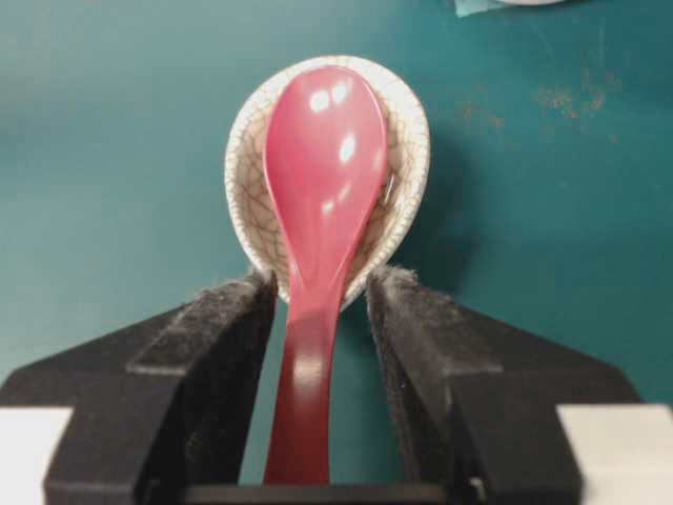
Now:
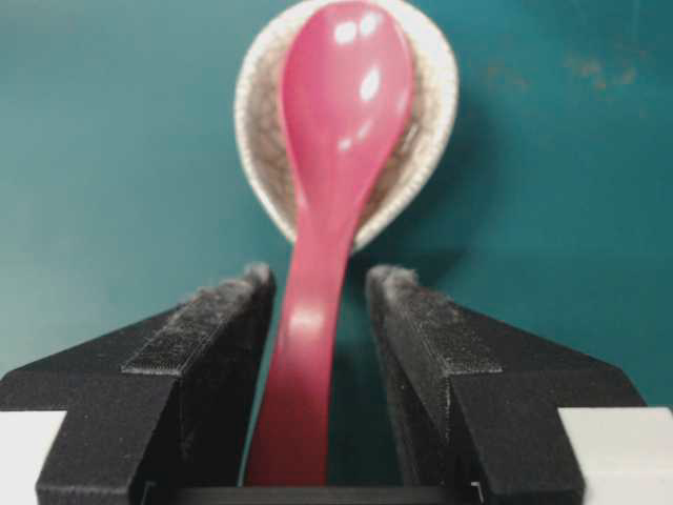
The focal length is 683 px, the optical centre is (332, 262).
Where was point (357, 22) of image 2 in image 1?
[329, 89]
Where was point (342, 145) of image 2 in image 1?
[326, 207]
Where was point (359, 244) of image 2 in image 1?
[349, 299]
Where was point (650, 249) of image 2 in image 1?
[632, 270]
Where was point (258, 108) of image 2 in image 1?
[245, 179]
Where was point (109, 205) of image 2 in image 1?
[119, 282]
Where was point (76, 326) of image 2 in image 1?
hidden
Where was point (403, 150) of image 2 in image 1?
[385, 202]
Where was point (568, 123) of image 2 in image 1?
[543, 155]
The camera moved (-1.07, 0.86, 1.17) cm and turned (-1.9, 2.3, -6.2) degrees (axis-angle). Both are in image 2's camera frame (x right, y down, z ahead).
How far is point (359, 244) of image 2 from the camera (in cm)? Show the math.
In image 1: (349, 299)
Lens distortion: small
With the camera's turn undone = (349, 299) rotated by (1.9, -2.3, 6.2) degrees = (319, 276)
Disparity in x = 319 - 359 = -40 px
Pixels from centre = 319 - 332 = -13 px
Depth = (focal length * move right - pixels from centre * move ahead) / disparity = (683 * (-1.07) - (-13) * 1.17) / (-40) = (-730.81 - (-15.21)) / (-40) = -715.6 / (-40) = 17.9 cm
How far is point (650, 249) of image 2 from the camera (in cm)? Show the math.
In image 1: (632, 270)
Lens distortion: small
With the camera's turn undone = (632, 270) rotated by (1.9, -2.3, 6.2) degrees = (598, 278)
Disparity in x = 598 - 650 = -52 px
Pixels from centre = 598 - 332 = 266 px
Depth = (focal length * move right - pixels from centre * move ahead) / disparity = (683 * (-1.07) - 266 * 1.17) / (-52) = (-730.81 - 311.22) / (-52) = -1042.03 / (-52) = 20.0 cm
